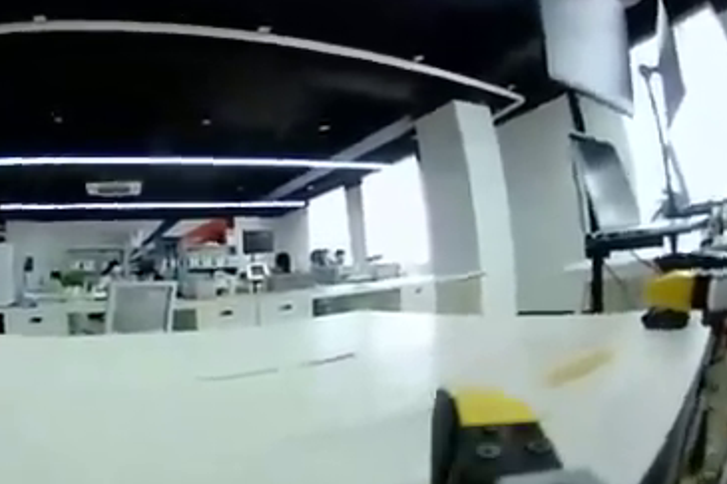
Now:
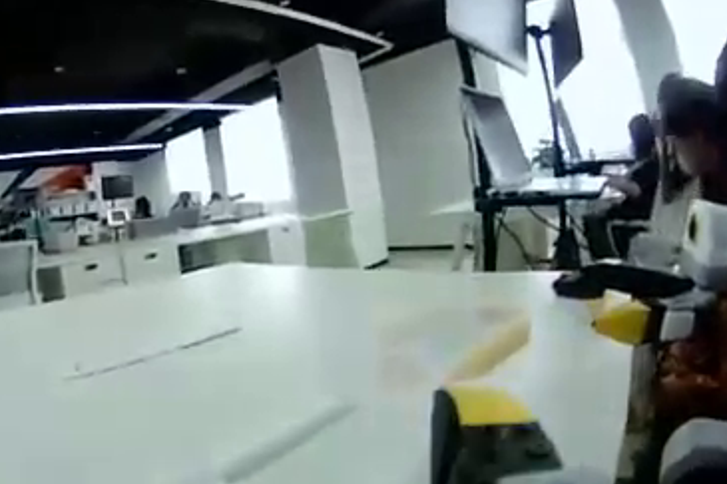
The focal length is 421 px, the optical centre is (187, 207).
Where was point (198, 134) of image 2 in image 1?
[339, 193]
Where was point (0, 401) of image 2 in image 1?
[131, 389]
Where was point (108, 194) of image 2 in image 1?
[249, 248]
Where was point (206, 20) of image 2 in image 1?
[345, 78]
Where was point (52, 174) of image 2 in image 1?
[194, 226]
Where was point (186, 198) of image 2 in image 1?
[321, 254]
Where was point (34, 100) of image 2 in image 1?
[180, 152]
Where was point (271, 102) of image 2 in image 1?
[411, 161]
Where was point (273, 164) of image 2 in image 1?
[413, 226]
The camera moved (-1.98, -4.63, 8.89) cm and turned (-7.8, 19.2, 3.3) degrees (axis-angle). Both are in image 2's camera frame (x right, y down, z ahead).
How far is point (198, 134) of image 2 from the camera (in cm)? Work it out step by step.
In image 1: (339, 193)
Lens distortion: small
Corrected for the turn = (339, 193) rotated by (7.8, -19.2, -3.3) degrees = (190, 133)
Parallax in x = 190 - 198 = -8 px, too small to triangulate
Depth ≈ 632.5 cm
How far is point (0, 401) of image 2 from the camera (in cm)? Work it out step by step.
In image 1: (131, 389)
Lens distortion: too large to triangulate
Depth ≈ 44.7 cm
